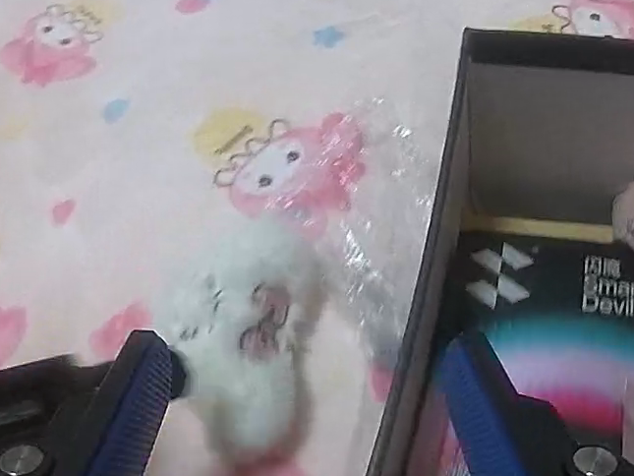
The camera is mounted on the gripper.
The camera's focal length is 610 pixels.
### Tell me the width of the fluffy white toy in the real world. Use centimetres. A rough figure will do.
6 centimetres

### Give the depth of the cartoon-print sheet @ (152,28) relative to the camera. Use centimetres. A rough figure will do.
42 centimetres

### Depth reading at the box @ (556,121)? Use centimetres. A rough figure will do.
24 centimetres

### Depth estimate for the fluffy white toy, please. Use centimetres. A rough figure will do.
24 centimetres

